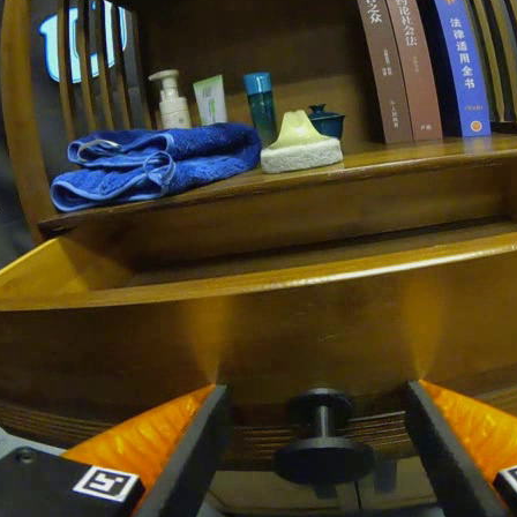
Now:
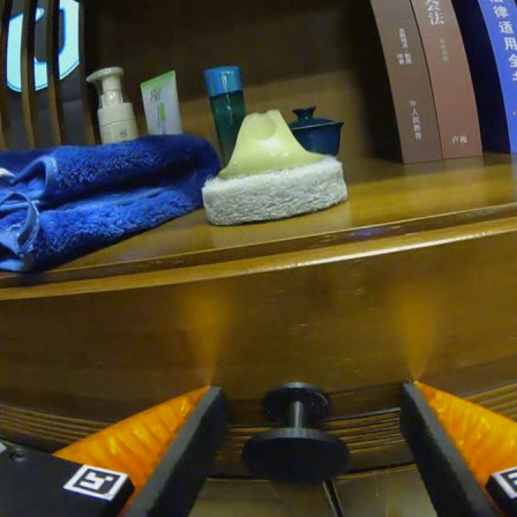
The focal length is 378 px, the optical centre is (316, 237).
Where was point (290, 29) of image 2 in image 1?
[305, 41]
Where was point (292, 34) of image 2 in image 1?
[307, 45]
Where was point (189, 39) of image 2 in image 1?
[223, 46]
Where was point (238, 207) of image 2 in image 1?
[283, 163]
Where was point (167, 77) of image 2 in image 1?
[215, 80]
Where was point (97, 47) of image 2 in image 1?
[149, 49]
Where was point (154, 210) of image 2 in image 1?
[227, 168]
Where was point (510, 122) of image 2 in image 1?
[462, 115]
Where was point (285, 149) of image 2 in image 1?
[308, 133]
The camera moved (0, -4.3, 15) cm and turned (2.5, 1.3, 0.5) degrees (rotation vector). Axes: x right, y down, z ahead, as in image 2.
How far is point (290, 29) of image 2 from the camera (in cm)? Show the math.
Match in image 1: (305, 41)
Lens distortion: too large to triangulate
Depth by eye ≈ 42.1 cm
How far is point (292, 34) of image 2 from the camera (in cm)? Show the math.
Match in image 1: (307, 45)
Lens distortion: too large to triangulate
Depth by eye ≈ 42.3 cm
